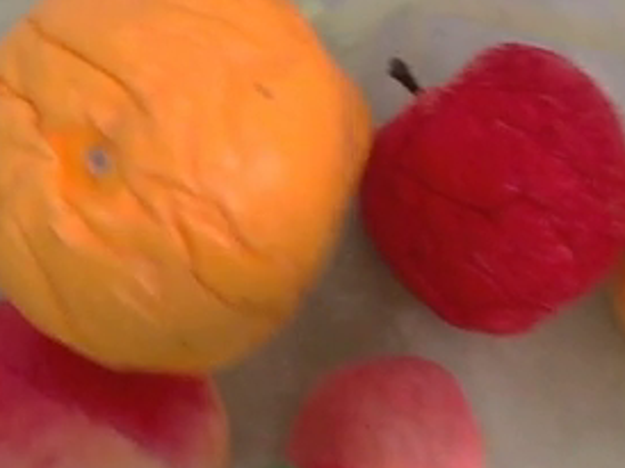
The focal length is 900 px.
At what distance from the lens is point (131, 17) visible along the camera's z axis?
0.148 meters

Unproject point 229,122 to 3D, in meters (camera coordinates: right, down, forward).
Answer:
(-0.013, -0.018, 0.141)

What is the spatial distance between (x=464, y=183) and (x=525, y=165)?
1.4cm

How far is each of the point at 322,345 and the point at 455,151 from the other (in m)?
0.063

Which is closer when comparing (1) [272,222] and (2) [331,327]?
(1) [272,222]

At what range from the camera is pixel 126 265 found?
0.140m

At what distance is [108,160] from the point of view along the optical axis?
140 millimetres

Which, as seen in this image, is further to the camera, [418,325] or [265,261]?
[418,325]

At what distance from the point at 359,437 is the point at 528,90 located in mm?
82

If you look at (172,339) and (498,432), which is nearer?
(172,339)

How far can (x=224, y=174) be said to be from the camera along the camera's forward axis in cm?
13.9

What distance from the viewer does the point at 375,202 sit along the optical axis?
21.0 centimetres

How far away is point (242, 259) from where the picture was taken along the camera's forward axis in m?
0.141

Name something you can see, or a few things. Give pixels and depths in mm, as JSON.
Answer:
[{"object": "red apple", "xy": [500, 186], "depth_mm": 191}]

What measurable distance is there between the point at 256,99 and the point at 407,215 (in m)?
0.067

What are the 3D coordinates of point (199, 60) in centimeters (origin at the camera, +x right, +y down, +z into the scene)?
(-1.8, -2.8, 14.4)

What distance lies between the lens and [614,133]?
0.199 metres

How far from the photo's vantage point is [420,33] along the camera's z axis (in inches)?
10.57
